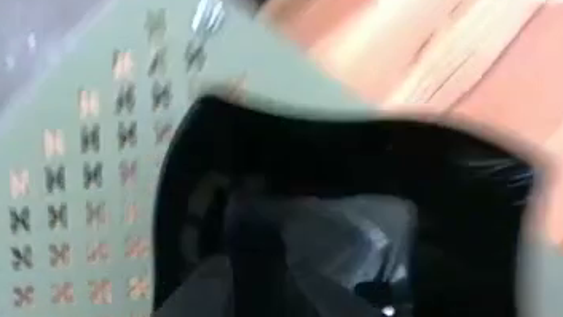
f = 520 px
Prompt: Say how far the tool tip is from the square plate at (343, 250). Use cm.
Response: 3.0 cm

